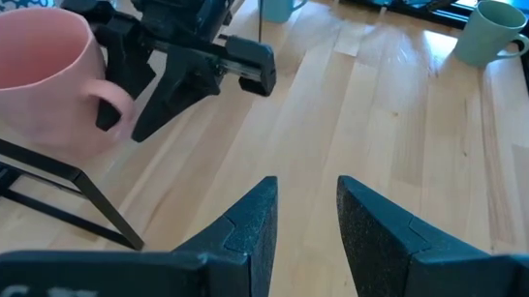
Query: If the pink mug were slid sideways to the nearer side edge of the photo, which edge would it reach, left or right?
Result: left
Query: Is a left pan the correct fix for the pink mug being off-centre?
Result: yes
